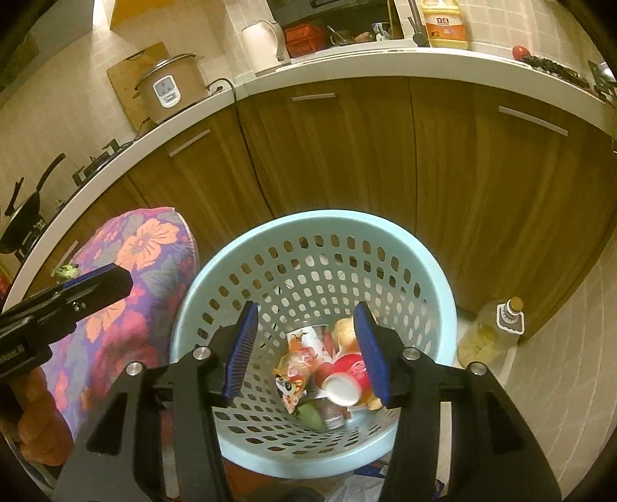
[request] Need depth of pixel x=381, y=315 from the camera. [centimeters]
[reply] 31.8 cm, roughly.
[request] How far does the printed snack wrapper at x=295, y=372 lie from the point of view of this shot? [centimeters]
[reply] About 31.2 cm from the camera.
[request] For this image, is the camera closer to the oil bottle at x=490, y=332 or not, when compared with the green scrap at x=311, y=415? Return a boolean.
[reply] False
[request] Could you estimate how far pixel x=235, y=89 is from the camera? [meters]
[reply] I'd say 0.582 m.
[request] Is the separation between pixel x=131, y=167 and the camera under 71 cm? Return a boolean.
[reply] True
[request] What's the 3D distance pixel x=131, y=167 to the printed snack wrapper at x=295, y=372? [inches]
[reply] Somewhere around 24.6 in.
